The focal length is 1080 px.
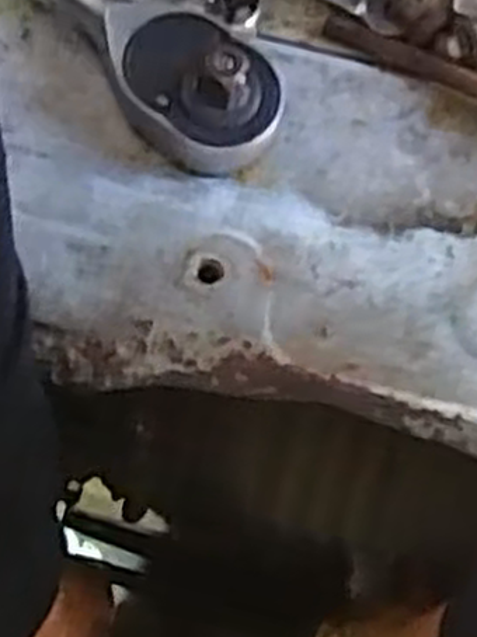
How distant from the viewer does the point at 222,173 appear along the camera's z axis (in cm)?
36.8

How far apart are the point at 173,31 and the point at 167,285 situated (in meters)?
0.087

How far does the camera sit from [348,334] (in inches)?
13.51

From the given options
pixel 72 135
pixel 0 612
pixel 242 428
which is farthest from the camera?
pixel 242 428

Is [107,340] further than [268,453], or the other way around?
[268,453]

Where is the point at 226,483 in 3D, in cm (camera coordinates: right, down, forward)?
(-0.5, 7.0, 45.7)

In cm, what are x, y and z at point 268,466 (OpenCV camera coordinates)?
(1.3, 6.3, 45.7)

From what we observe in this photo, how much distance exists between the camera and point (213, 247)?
34.8cm

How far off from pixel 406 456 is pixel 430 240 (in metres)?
0.119

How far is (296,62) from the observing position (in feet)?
1.270

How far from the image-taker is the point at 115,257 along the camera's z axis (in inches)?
13.56

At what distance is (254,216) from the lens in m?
0.359

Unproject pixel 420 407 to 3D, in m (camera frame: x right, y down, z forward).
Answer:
(0.057, 0.028, 0.337)

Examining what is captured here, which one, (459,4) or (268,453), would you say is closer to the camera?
(459,4)

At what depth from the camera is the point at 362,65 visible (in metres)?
0.388

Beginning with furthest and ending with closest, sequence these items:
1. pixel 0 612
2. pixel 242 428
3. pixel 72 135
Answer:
pixel 242 428 > pixel 72 135 > pixel 0 612

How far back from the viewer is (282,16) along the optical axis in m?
0.399

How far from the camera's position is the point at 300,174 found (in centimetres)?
37.2

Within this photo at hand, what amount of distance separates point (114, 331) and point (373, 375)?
0.082m

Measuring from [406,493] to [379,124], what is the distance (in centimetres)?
15.9

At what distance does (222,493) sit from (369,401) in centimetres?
13.7

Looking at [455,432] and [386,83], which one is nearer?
[455,432]
